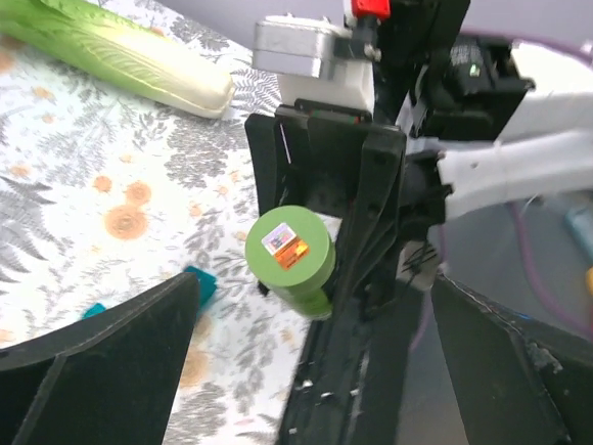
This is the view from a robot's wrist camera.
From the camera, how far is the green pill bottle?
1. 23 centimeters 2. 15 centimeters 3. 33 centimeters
1
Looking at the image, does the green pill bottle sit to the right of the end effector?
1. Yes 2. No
2
